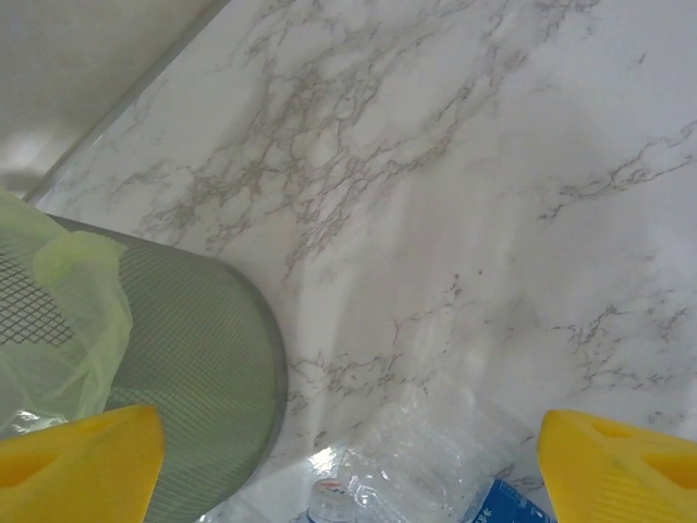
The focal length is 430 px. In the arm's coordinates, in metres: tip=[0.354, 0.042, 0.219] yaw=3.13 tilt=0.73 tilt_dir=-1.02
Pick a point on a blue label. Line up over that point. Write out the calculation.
Blue label: pixel (504, 506)
Spot straight below the gripper: (489, 369)
Offset right in the image ~ 0.011 m
Offset up in the image ~ -0.068 m
Image right, in the arm's axes = (cos(yaw), sin(yaw)) = (cos(3.13), sin(3.13)) = (-1.000, 0.012)
Image up, in the arm's axes = (-sin(yaw), cos(yaw)) = (-0.012, -1.000)
Move = offset right * image right + offset up * image up = 0.011 * (-1.000, 0.012) + (-0.068) * (-0.012, -1.000) = (-0.010, 0.068) m
New position = tip + move = (0.354, 0.042) + (-0.010, 0.068) = (0.344, 0.110) m
Distance to move = sqrt((-0.010)**2 + 0.068**2) = 0.069 m
Lined up to begin with (within 0.02 m)? 0.069 >= 0.02, so no
